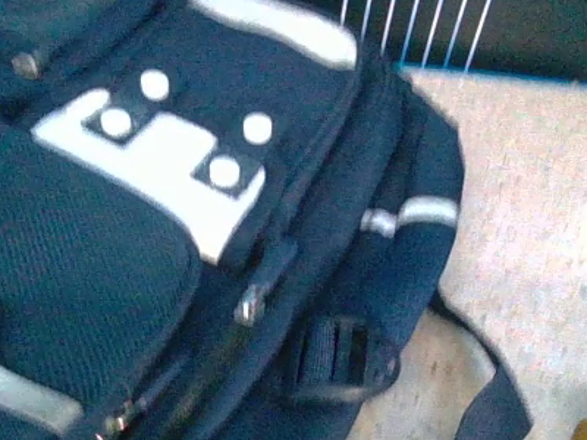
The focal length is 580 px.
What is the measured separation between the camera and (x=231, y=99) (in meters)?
0.299

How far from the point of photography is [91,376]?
0.168 m

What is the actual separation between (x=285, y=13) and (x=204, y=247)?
0.577 feet

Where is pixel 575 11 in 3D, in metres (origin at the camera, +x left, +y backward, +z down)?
(-0.222, -0.464, -0.165)

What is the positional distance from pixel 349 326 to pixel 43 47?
0.731ft

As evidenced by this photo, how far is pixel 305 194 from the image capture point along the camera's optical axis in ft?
0.890

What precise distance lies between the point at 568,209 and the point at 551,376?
13.0 centimetres

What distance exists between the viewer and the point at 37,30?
314 mm

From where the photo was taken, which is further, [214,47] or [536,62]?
[536,62]

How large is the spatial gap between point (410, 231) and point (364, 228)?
21 mm

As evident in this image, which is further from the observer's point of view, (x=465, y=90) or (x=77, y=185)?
(x=465, y=90)

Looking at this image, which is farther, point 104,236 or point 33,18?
point 33,18

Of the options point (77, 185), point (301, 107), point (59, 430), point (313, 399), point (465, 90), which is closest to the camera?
point (59, 430)

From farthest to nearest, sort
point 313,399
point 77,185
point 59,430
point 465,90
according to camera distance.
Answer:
point 465,90, point 77,185, point 313,399, point 59,430

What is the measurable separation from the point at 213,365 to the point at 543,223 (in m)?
0.224

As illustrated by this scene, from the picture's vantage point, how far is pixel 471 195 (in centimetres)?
34.1

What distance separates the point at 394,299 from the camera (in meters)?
0.223

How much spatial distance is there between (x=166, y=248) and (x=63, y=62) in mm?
145

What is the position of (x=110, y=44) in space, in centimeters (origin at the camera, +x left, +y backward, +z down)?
(10.2, -31.8, -9.7)

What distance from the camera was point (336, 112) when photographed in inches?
11.96

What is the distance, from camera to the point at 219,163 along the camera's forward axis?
270mm

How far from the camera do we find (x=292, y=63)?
322mm

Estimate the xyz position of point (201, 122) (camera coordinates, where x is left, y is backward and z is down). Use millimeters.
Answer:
(46, -287, -49)
